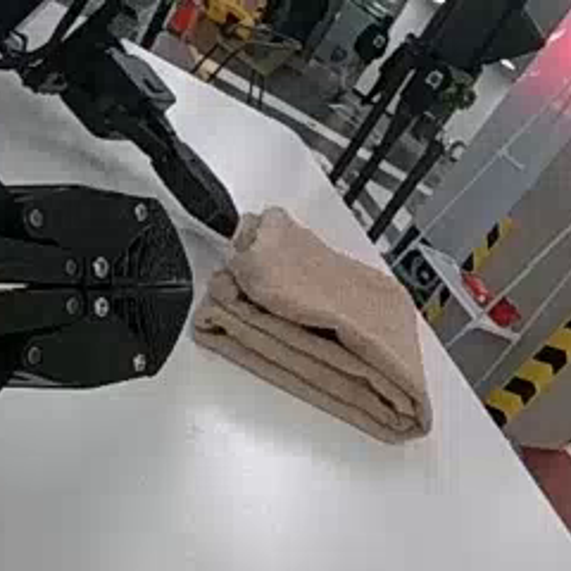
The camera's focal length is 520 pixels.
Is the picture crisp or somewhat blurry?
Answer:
Somewhat blurry, low detail
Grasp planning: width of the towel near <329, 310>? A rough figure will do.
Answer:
approx. 6 inches
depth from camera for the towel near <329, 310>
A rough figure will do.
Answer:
approx. 14 inches
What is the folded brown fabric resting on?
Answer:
It is resting on a white table.
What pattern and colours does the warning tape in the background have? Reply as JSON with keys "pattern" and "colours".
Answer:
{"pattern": "diagonal stripes", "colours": ["yellow", "black"]}
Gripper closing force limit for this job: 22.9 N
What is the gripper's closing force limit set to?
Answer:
22.9 N
